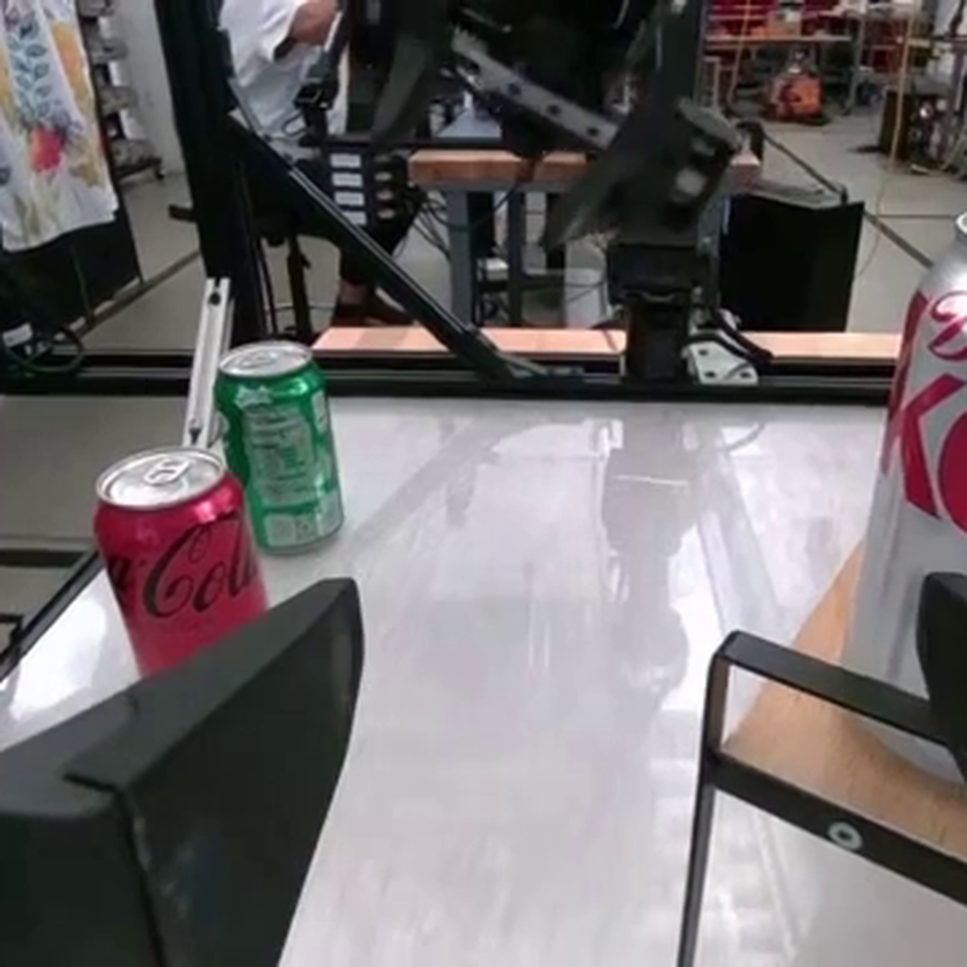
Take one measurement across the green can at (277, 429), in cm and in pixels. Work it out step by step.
True size: about 13.1 cm
Edge pixels: (260, 346), (301, 548)
Size in the image = sqrt((301 - 260)^2 + (548 - 346)^2) = 206 px
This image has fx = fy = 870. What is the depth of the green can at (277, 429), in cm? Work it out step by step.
Distance from the camera = focal length * true size / size in the image = 870 * 13.1 / 206 = 55.3 cm
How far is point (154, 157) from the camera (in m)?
5.226
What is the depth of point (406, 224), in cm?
246.2
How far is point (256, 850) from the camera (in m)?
0.079
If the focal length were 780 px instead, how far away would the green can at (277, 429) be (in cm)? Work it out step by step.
Distance from the camera = focal length * true size / size in the image = 780 * 13.1 / 206 = 49.6 cm
